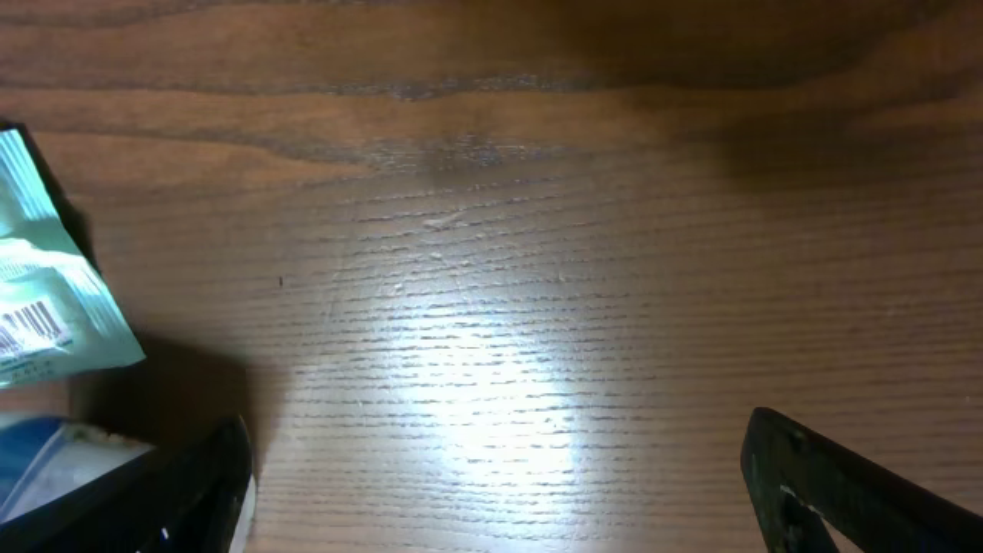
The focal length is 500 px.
**Question:** Are the robot's fingers to the left of the teal packet? True or false?
**Answer:** false

**Question:** Is the barcode located left or right of the gripper in the camera view?
**Answer:** left

**Question:** Would the fingertips overshoot the level of the barcode were the gripper moved 3 cm forward along its axis? True or false?
**Answer:** false

